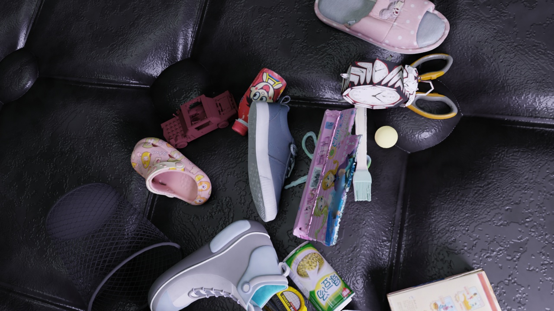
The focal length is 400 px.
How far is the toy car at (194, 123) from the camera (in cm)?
82.5
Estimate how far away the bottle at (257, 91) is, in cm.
79.9
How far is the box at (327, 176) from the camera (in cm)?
66.9
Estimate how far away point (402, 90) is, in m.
0.741
